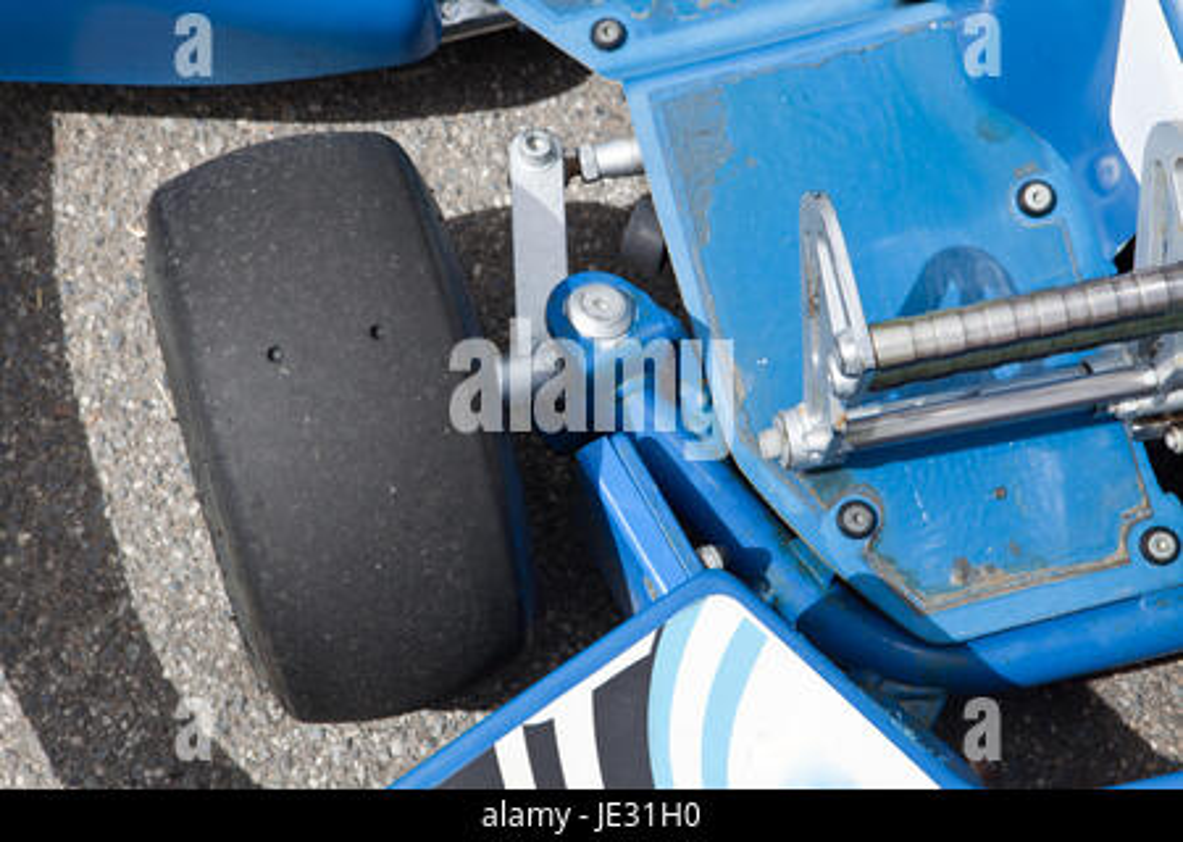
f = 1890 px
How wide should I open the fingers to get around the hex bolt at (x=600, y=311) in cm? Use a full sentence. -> The breadth of the hex bolt at (x=600, y=311) is about 3.0 cm.
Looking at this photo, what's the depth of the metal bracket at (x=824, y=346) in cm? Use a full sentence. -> Measured from the camera, the metal bracket at (x=824, y=346) is 71.2 cm away.
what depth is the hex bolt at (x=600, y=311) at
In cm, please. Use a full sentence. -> The distance between the camera and the hex bolt at (x=600, y=311) comes out to 81.8 cm.
